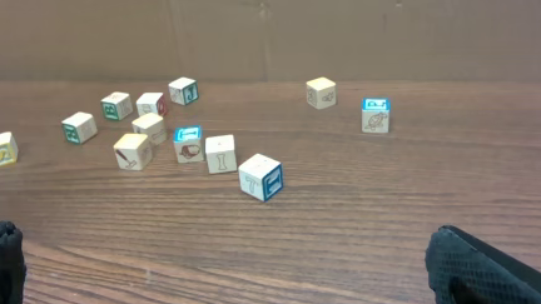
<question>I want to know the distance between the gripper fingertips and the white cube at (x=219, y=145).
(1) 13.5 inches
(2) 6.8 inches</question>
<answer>(1)</answer>
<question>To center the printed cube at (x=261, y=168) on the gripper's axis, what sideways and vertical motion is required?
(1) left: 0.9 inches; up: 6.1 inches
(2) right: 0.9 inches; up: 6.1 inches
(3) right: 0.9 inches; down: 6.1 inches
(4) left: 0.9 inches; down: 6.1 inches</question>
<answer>(3)</answer>
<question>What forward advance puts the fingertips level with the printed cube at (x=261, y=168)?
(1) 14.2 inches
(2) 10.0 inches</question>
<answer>(2)</answer>
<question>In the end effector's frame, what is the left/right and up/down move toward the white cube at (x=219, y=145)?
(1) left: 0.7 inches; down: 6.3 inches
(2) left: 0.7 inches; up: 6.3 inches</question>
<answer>(1)</answer>
